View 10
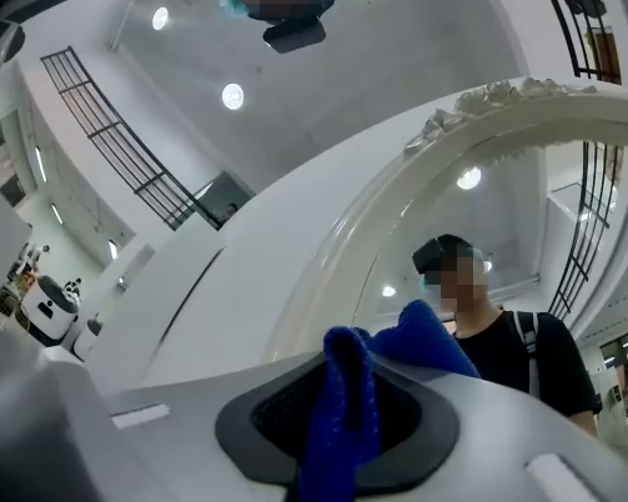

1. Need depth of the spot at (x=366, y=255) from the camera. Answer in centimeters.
16.1 centimetres
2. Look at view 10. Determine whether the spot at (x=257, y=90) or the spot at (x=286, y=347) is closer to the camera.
the spot at (x=286, y=347)
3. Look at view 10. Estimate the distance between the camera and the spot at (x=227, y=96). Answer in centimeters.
329.3 centimetres
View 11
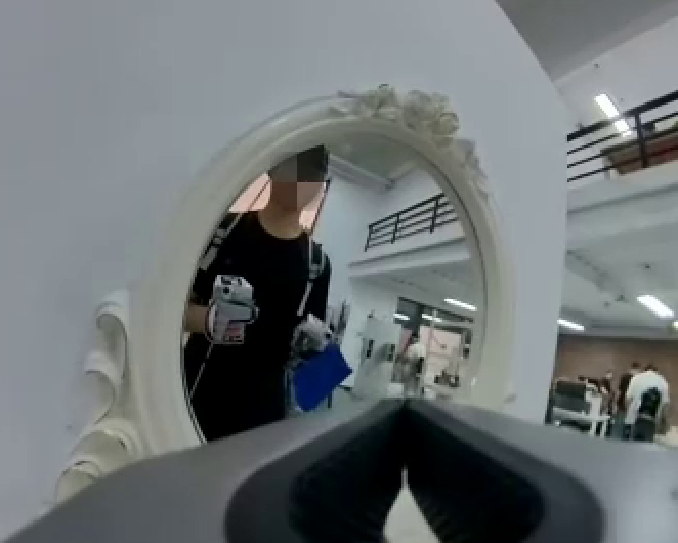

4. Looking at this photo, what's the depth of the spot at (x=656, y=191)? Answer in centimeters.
157.7 centimetres
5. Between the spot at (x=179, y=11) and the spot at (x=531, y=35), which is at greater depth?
the spot at (x=531, y=35)
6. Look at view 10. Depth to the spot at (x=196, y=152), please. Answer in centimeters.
382.3 centimetres
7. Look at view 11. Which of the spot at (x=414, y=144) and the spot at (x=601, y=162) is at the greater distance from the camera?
the spot at (x=601, y=162)
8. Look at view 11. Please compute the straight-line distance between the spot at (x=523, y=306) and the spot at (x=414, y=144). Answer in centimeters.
38.9 centimetres
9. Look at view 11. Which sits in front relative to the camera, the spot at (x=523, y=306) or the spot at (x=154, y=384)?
the spot at (x=154, y=384)
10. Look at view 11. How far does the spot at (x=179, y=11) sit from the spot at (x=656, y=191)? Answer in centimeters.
294.2 centimetres
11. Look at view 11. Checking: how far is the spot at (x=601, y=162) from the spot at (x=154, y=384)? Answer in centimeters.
367.4 centimetres
